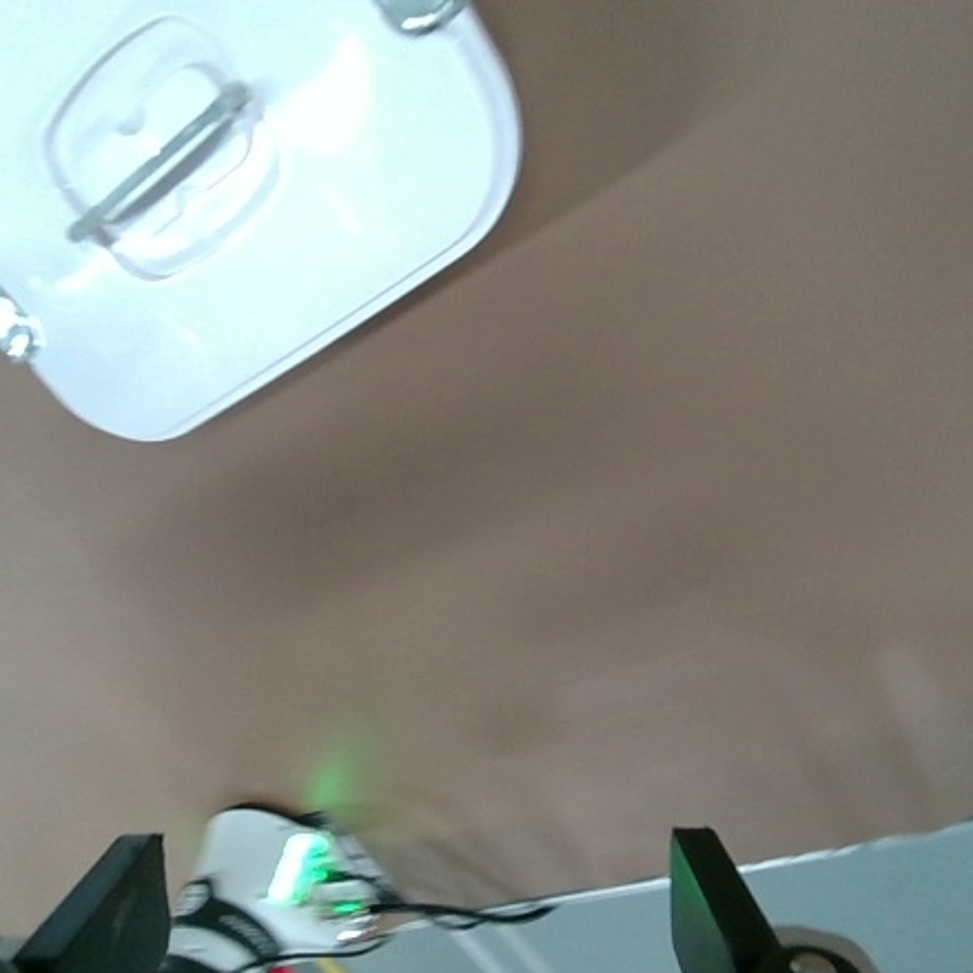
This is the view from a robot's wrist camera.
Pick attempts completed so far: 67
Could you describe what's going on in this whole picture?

The view looks onto a plain brown surface, with a shiny white, rounded-corner object with a handle-like bar and metal fittings at the upper left. Along the bottom are two dark gripper fingers, a white device with a glowing green light and black cables, and a grey-blue area beyond the brown surface's edge.

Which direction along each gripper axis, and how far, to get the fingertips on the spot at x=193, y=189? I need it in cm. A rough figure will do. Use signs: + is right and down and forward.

-13, -20, 30

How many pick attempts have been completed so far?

67 pick attempts

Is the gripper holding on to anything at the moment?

No, nothing

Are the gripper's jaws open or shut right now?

The gripper is open, with its two dark fingers far apart.

